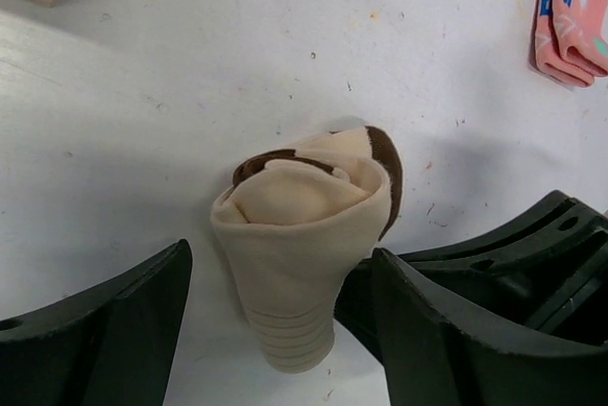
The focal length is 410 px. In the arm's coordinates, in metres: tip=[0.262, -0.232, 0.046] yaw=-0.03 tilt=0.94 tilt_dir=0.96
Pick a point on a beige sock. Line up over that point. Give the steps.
Beige sock: at (306, 209)
Going straight down, the gripper lands at: (280, 254)
Error right in the picture ≈ 0.007 m
Error up in the picture ≈ 0.016 m
Picture right, in the arm's axes = (cos(yaw), sin(yaw)) = (cos(-0.03), sin(-0.03)) = (1.000, -0.030)
Picture up, in the arm's axes = (-sin(yaw), cos(yaw)) = (0.030, 1.000)
Move = error right × picture right + error up × picture up = 0.007 × (1.000, -0.030) + 0.016 × (0.030, 1.000) = (0.007, 0.016) m
Target = tip + move = (0.262, -0.232) + (0.007, 0.016) = (0.269, -0.216) m
Distance to move = √(0.007² + 0.016²) = 0.017 m
Lined up before the move (within 0.02 m)? 0.017 < 0.02, so yes
